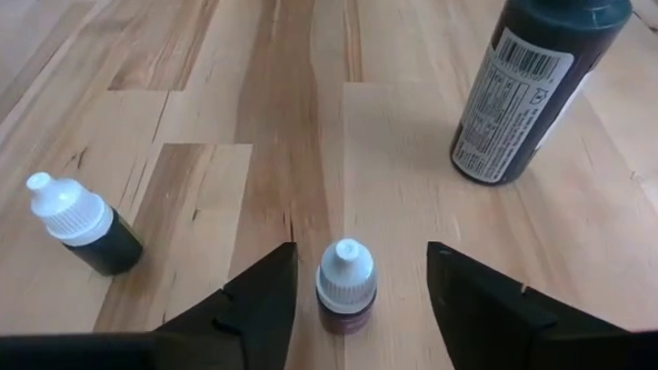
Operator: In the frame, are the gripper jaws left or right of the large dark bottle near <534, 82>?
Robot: Left
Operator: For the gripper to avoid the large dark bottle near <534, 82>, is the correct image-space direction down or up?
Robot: Down
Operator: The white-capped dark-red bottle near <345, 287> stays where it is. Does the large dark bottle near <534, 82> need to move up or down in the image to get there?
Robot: Down
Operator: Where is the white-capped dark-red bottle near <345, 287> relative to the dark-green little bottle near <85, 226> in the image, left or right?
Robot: Right
